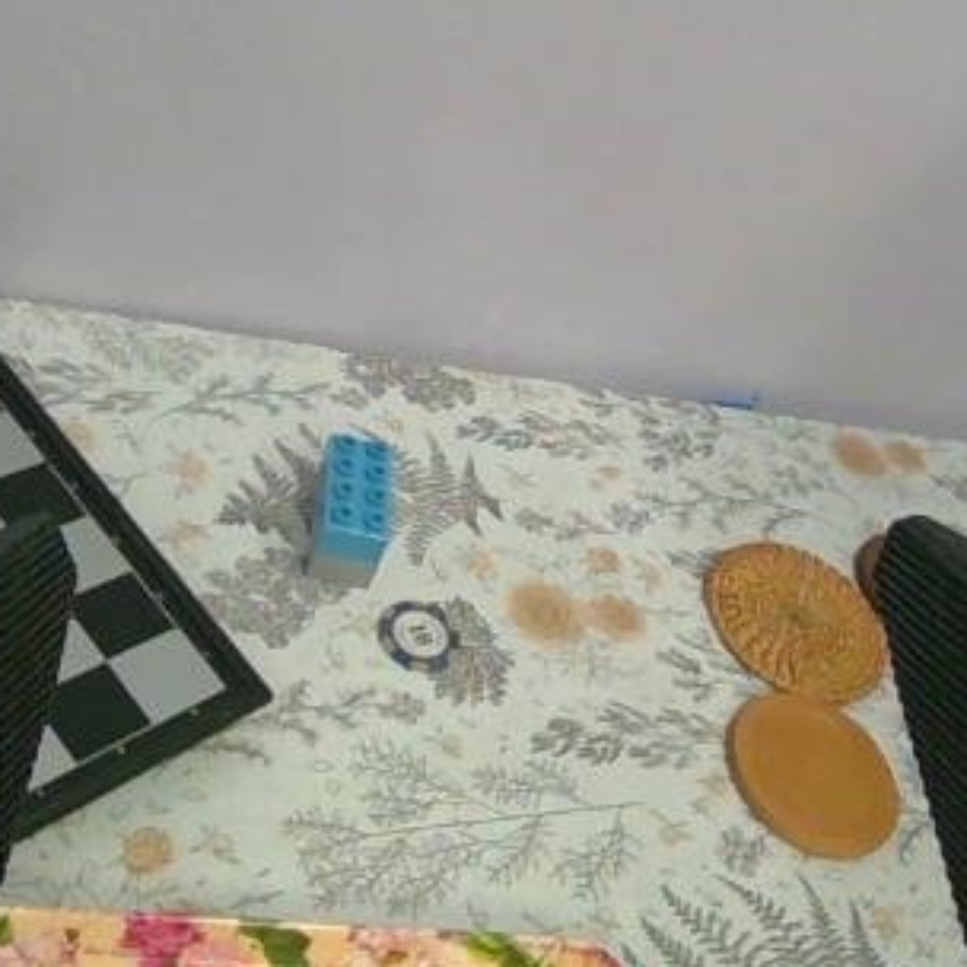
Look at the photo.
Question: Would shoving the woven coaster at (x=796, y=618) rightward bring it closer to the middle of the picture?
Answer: no

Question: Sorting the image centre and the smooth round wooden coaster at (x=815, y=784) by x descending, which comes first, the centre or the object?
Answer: the object

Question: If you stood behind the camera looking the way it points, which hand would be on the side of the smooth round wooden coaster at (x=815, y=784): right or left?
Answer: right

